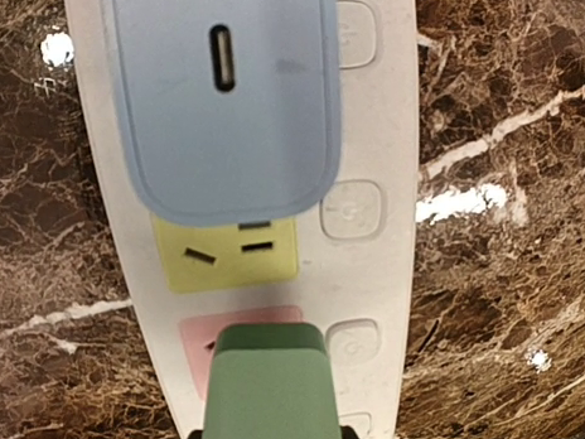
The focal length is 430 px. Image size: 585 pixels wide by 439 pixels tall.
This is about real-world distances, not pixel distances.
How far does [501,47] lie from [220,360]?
124mm

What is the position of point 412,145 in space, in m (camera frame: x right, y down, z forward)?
(0.029, -0.018, 0.101)

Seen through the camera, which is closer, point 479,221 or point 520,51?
point 520,51

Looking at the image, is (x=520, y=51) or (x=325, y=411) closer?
(x=325, y=411)

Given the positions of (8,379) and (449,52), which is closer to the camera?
(449,52)

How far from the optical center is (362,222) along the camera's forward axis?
0.350 feet

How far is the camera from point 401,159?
0.10 meters

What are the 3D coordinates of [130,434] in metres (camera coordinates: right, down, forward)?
(-0.073, 0.098, 0.171)

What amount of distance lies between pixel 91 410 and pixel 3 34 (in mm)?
153

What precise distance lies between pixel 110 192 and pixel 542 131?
14.2 centimetres

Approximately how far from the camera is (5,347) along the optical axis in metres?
0.14

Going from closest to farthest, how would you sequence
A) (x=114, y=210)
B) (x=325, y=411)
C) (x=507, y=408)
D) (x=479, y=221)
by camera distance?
(x=325, y=411), (x=114, y=210), (x=479, y=221), (x=507, y=408)

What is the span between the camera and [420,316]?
0.16 m

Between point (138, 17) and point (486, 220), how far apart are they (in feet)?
0.46

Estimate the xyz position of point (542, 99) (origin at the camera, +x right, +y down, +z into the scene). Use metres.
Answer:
(0.089, -0.042, 0.131)

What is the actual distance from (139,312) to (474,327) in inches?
5.31

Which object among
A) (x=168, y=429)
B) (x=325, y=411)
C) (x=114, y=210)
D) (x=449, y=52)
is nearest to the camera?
(x=325, y=411)

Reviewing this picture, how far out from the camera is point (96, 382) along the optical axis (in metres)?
0.16

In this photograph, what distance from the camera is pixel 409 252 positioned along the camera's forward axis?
11.3 centimetres

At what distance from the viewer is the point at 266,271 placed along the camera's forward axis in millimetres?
109

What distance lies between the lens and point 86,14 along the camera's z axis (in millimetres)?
78

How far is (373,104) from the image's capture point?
0.10 m

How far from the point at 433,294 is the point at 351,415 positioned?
0.06 m
